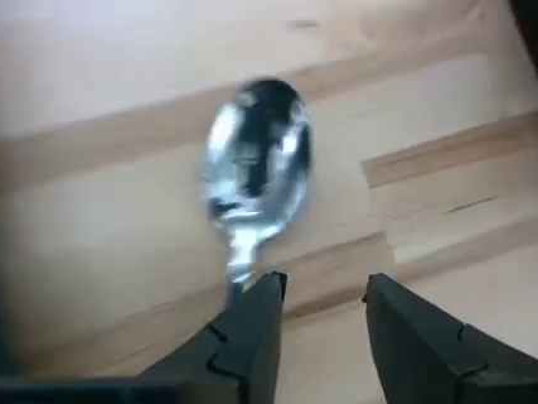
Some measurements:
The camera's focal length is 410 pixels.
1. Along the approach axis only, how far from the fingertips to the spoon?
4.6 cm
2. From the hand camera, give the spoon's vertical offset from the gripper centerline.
up by 2.7 cm
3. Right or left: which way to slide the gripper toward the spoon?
left
